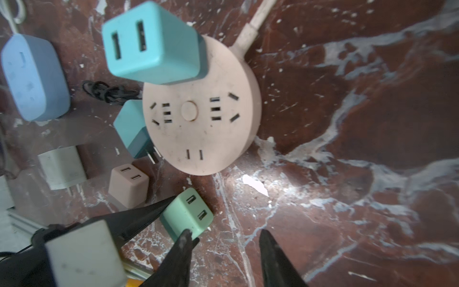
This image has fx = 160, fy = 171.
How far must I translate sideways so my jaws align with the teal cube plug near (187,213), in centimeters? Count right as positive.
-3.7
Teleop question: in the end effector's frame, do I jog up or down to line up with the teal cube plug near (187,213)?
down
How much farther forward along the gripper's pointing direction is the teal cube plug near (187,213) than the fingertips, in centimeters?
4.9
